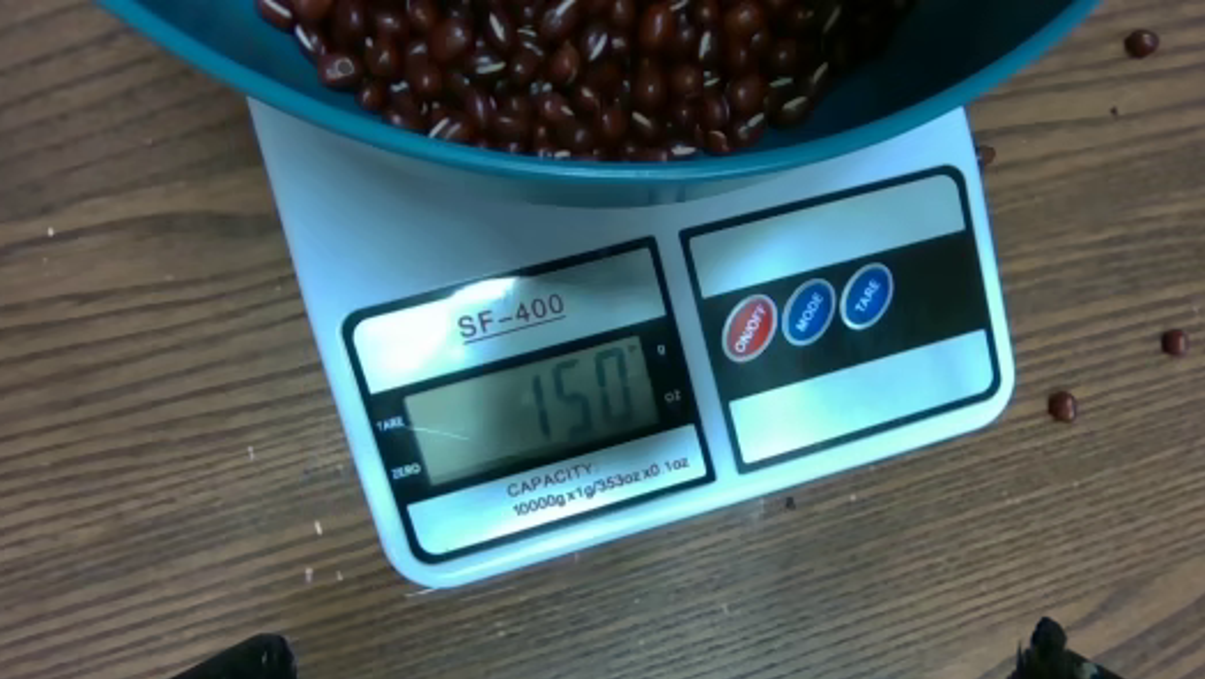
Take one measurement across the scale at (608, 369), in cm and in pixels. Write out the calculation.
True size ≈ 15.1 cm
Edge pixels: (319, 355), (977, 169)
Apparent size = √((977 − 319)² + (355 − 169)²) = 684 px
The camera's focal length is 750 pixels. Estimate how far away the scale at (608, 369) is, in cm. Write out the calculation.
Depth = focal length × true size / apparent size = 750 × 15.1 / 684 = 16.6 cm
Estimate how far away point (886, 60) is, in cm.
13.0
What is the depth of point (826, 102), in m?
0.135
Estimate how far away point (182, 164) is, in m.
0.168
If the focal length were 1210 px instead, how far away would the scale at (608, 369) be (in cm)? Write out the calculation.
Depth = focal length × true size / apparent size = 1210 × 15.1 / 684 = 26.7 cm
